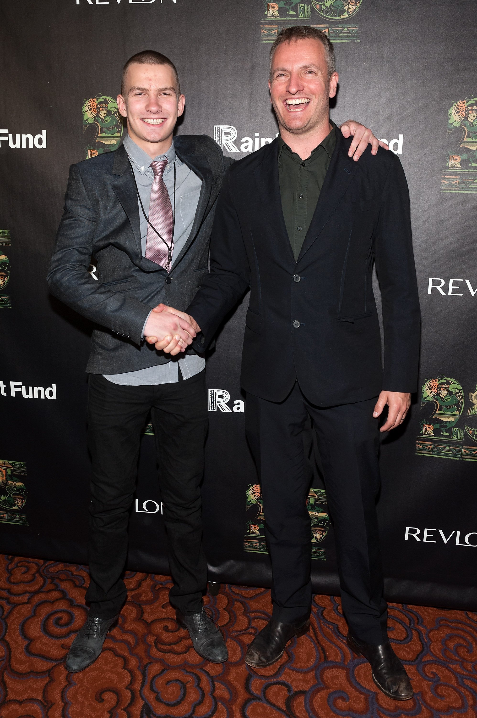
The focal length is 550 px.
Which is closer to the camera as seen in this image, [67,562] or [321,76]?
[321,76]

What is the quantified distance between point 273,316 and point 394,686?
1396 mm

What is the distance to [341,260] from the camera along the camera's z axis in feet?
6.07

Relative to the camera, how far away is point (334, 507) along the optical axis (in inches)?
80.7

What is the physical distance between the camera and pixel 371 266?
198cm

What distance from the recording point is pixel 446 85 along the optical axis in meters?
2.11

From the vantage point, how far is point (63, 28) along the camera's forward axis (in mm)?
2295

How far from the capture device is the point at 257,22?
85.7 inches

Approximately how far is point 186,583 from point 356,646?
71 cm

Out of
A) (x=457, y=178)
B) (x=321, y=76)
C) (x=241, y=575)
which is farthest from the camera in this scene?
(x=241, y=575)

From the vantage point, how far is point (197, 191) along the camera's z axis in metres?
2.05

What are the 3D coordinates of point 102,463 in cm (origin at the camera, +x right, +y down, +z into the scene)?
(-51, 39, 207)

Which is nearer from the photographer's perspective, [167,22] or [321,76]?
[321,76]

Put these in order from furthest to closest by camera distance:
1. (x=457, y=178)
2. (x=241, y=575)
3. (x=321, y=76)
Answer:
(x=241, y=575) → (x=457, y=178) → (x=321, y=76)

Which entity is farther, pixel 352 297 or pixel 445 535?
pixel 445 535

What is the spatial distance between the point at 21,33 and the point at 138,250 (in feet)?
3.95

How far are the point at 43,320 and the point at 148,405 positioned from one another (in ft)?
2.70

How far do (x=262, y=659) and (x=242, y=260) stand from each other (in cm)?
153

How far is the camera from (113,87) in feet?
7.55

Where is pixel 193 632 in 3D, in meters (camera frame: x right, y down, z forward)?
(-0.18, 1.09, 2.20)

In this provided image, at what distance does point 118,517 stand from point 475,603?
164 cm

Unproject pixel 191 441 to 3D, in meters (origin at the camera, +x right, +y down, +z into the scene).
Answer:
(-0.18, 0.32, 2.12)

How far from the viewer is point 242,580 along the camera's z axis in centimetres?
264
